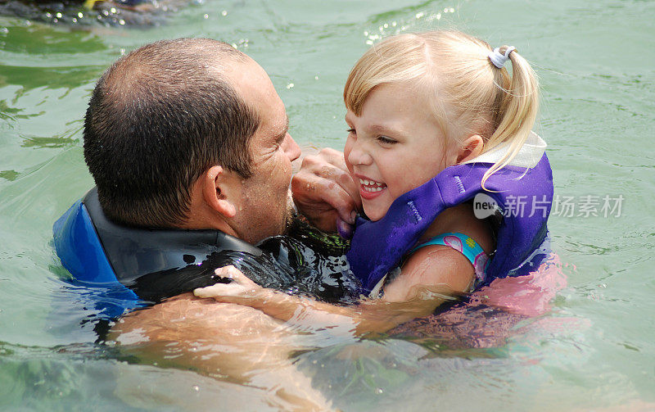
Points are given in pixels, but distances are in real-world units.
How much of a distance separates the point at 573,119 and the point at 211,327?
3.89m

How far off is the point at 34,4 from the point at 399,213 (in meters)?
6.25

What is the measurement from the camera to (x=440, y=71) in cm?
322

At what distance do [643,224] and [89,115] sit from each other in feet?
10.7

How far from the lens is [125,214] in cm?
308

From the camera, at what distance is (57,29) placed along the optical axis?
24.3 ft

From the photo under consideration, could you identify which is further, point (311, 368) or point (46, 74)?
point (46, 74)

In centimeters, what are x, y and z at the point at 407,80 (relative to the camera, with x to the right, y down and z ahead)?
(37, -58, 318)

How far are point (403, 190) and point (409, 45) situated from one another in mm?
707

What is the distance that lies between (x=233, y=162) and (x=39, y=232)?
1669 millimetres

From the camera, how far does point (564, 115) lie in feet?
18.6

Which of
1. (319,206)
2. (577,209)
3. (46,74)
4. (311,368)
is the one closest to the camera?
(311,368)

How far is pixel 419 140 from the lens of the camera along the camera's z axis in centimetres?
321

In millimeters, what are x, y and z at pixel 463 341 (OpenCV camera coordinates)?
(593, 588, 2975)

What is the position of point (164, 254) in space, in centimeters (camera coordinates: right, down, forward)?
(-72, 22, 304)

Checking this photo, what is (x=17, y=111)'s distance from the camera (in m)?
5.69

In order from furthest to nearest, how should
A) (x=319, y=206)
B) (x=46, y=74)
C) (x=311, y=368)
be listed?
(x=46, y=74) > (x=319, y=206) > (x=311, y=368)

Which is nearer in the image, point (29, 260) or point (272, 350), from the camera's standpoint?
point (272, 350)

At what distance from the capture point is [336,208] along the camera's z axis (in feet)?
11.9

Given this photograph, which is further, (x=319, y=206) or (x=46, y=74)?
(x=46, y=74)

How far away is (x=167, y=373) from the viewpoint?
279 cm

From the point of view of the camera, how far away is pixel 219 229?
10.5ft

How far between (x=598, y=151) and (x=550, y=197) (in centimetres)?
212
